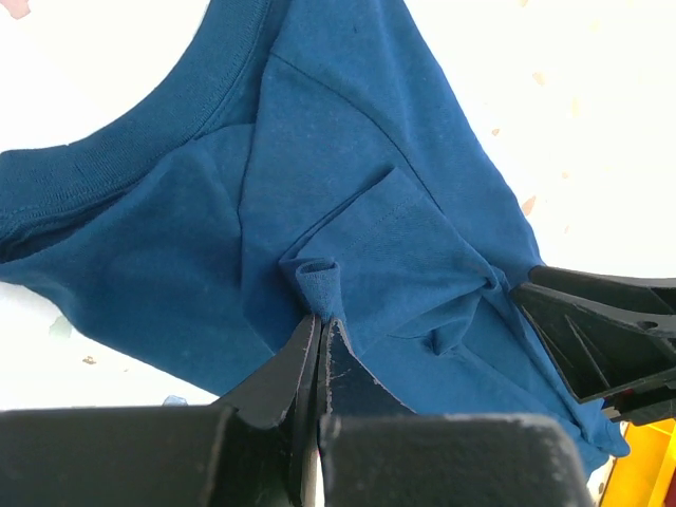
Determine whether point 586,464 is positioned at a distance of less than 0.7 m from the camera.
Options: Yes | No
Yes
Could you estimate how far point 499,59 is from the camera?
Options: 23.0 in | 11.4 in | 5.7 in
11.4 in
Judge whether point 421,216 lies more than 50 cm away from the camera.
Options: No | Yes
No
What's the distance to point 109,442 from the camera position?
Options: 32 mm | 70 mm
32 mm
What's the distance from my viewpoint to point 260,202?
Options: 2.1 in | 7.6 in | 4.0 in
7.6 in
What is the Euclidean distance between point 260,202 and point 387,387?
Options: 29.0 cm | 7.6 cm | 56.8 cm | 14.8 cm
14.8 cm
